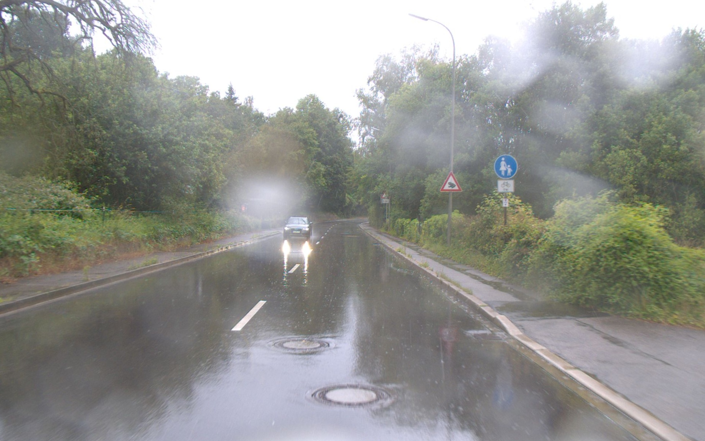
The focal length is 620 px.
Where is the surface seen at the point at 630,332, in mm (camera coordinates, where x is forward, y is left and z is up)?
(7737, -3507, -1345)

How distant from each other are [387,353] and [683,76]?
108 ft

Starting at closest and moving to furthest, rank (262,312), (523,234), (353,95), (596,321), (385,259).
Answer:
(596,321)
(262,312)
(523,234)
(385,259)
(353,95)

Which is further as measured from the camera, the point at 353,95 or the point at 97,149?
the point at 353,95

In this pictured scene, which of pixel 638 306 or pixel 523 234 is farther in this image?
pixel 523 234

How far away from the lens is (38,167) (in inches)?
902

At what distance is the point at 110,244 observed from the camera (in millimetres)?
18961

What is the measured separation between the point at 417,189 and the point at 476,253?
1009 inches

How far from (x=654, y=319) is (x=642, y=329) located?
8.7 inches

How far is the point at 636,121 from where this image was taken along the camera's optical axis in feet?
106

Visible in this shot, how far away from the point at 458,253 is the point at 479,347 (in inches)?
569

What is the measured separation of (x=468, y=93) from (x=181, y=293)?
2320 cm

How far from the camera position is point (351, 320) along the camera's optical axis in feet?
31.3

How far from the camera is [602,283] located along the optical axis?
978 centimetres

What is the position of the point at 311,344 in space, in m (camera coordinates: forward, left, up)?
(7.69, 0.50, -1.47)

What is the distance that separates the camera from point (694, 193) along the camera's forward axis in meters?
32.0

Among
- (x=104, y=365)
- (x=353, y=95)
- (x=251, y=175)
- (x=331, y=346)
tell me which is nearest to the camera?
(x=331, y=346)

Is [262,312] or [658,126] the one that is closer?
[262,312]

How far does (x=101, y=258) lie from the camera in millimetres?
17738

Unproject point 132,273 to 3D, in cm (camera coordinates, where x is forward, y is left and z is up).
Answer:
(1528, 541, -124)

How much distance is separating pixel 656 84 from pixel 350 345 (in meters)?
35.8

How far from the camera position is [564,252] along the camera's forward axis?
451 inches

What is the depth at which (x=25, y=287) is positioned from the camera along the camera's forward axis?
1204 centimetres
